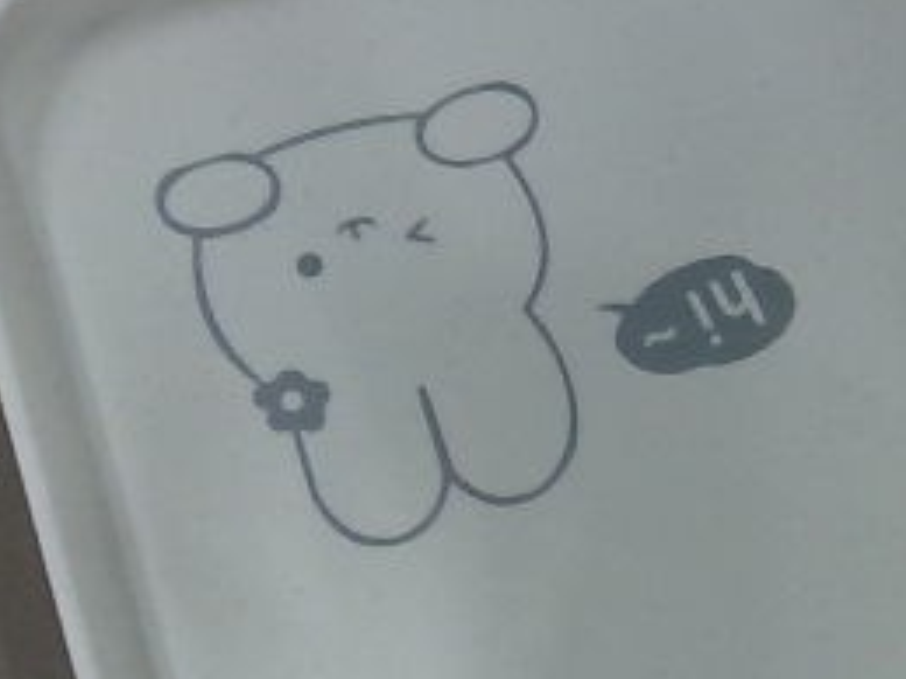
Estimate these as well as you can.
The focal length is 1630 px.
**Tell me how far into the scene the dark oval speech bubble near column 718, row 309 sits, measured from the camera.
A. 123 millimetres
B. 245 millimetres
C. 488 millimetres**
B.

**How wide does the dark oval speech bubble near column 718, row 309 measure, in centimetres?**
1.6 centimetres

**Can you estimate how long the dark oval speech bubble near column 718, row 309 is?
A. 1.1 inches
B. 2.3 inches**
A.

